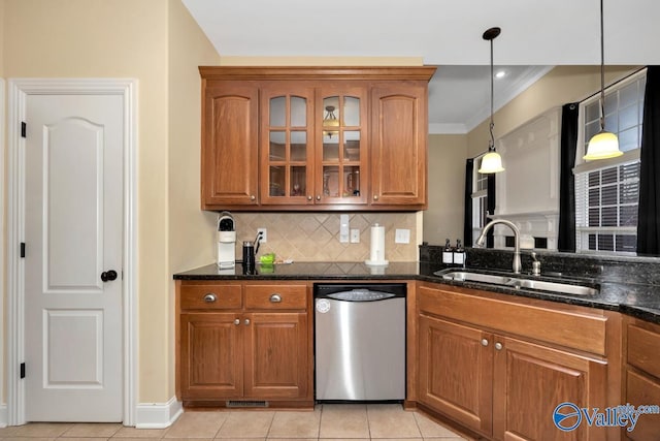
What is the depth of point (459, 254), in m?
2.271
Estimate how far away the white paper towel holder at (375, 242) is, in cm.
240.2
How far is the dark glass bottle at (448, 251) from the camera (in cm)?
230.9
